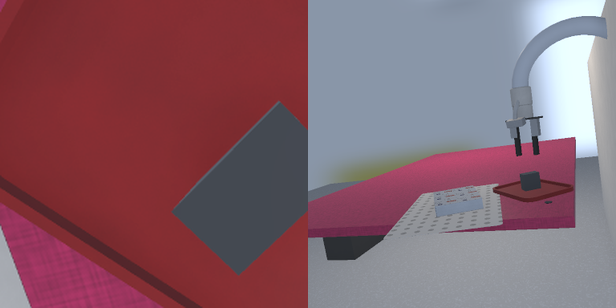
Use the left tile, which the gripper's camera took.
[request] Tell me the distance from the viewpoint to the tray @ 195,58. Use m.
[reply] 0.213 meters.
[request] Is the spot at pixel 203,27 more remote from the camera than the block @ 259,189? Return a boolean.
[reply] True
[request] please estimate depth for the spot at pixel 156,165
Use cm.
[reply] 22.5 centimeters.
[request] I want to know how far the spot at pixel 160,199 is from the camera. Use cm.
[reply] 22.6 centimeters.
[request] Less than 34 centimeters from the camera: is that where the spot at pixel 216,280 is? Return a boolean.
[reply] True
